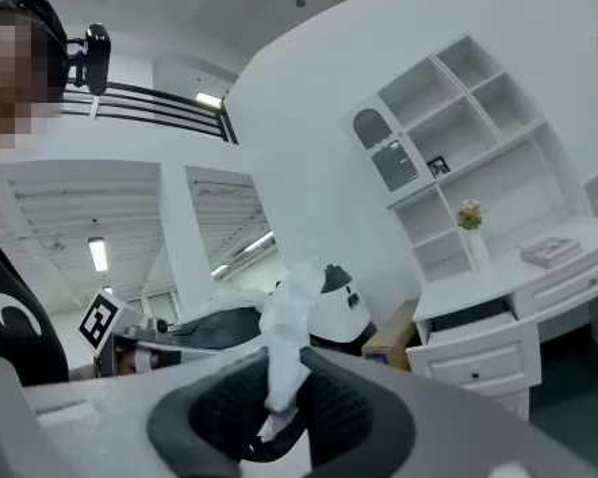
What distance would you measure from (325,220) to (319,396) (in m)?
1.674

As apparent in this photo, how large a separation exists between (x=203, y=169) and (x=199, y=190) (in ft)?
2.591

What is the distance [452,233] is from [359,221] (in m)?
0.658

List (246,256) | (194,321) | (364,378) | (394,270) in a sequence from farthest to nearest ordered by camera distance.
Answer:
(246,256), (394,270), (194,321), (364,378)

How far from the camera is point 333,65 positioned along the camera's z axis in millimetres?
1512

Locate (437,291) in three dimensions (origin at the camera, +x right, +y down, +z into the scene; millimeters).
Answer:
(714, 264, 924)

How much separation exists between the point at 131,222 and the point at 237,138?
1.906 meters

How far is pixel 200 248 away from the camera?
1491mm

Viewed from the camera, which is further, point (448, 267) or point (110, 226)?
point (110, 226)

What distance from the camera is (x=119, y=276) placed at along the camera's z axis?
370.5cm

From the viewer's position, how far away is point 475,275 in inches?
33.56

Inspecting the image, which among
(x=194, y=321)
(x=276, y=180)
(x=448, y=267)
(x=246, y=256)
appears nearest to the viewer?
(x=194, y=321)

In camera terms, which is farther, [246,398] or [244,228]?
[244,228]

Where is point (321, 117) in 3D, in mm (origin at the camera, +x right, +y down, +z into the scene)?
(205, -1073, 1656)

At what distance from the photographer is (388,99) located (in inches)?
46.24

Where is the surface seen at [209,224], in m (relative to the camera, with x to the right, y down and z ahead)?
(-1.661, -0.284, 3.562)

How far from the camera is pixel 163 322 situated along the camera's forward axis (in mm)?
215

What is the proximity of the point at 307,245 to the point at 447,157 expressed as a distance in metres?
1.286

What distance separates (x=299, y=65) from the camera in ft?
5.689

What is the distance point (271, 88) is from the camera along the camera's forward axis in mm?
2002

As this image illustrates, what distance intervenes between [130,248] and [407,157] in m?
4.077

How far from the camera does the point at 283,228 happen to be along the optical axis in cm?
203.8
